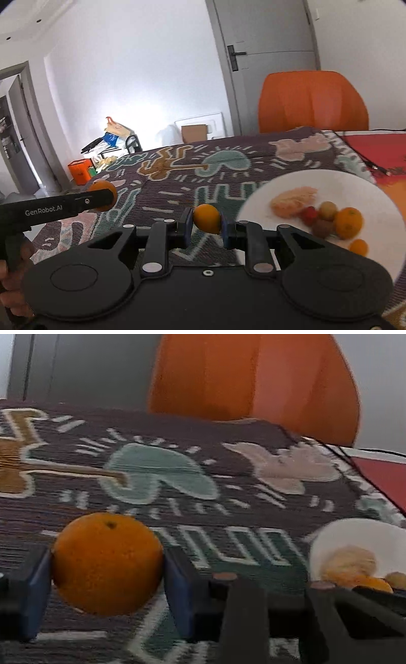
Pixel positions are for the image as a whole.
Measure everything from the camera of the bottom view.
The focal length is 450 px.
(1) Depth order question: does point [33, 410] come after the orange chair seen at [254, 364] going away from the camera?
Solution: No
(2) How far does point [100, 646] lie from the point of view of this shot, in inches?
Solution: 9.5 in or so.
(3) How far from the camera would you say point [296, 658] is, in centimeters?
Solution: Around 27.5 cm.
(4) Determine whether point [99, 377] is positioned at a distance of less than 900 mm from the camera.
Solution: No
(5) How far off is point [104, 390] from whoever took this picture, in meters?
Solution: Estimated at 1.730 m.
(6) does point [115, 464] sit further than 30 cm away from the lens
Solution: Yes
